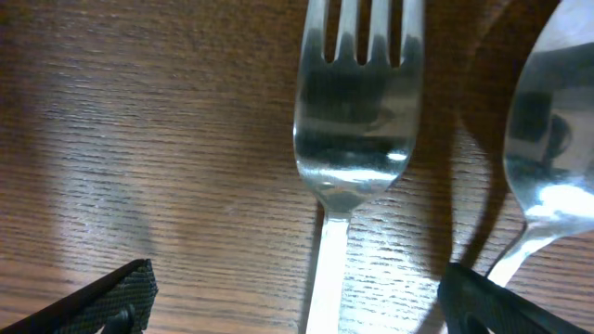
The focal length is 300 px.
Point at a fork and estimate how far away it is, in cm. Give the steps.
Location: (357, 100)
Endpoints: (296, 162), (404, 169)
Size in pixels = sqrt((404 - 296)^2 + (169 - 162)^2) = 108 px
Physical size: about 2.6 cm
Depth = focal length * physical size / size in pixels = 300 * 2.6 / 108 = 7.2 cm
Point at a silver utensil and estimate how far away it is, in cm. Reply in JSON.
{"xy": [549, 137], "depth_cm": 6.9}
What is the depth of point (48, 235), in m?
0.10
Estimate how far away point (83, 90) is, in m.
0.08
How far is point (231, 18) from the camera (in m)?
0.07
